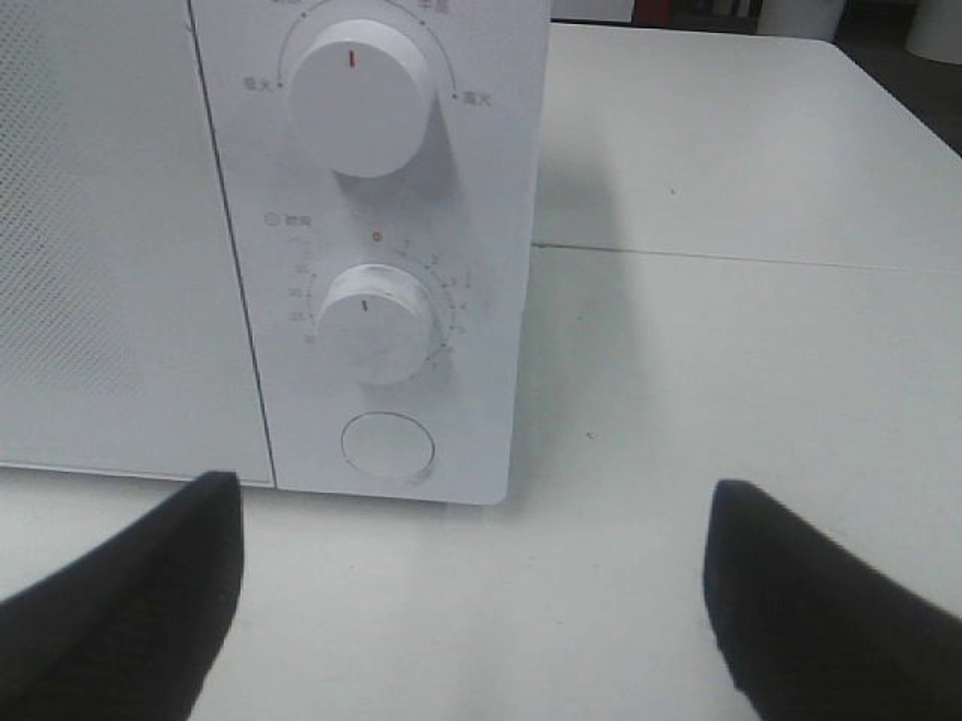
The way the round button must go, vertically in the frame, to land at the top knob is up.
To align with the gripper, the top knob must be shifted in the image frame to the right.
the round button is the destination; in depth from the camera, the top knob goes farther
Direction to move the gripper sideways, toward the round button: left.
